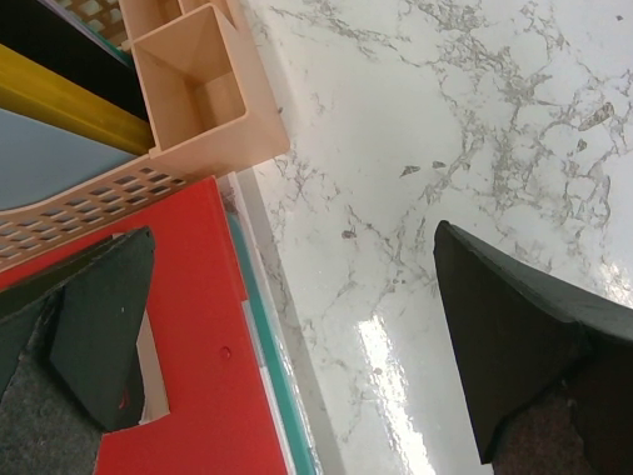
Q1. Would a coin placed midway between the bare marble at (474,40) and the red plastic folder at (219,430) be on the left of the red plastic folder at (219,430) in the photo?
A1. No

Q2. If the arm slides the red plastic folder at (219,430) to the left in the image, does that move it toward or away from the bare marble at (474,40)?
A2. Away from

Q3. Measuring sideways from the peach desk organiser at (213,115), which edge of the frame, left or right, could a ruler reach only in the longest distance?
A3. Right

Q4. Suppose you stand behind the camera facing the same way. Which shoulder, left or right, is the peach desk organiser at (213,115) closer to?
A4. Left

